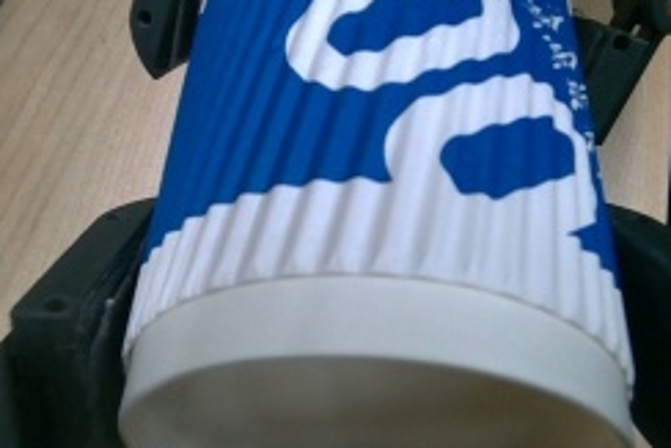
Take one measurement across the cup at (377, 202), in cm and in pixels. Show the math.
Real size ≈ 5.0 cm
Edges: (158, 202), (603, 202)
Size in pixels = 603 - 158 = 445 px
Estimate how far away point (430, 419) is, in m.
0.061
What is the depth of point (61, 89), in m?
0.184
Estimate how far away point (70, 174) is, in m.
0.175
